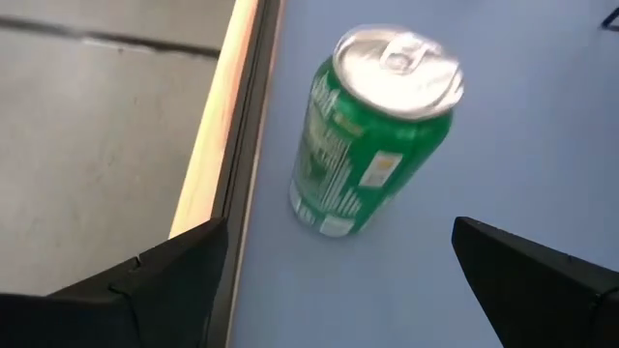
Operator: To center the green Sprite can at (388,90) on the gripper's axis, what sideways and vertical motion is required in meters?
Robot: Approximately 0.022 meters right and 0.044 meters up.
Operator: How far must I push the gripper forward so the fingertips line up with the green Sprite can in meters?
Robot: Something like 0.043 meters.
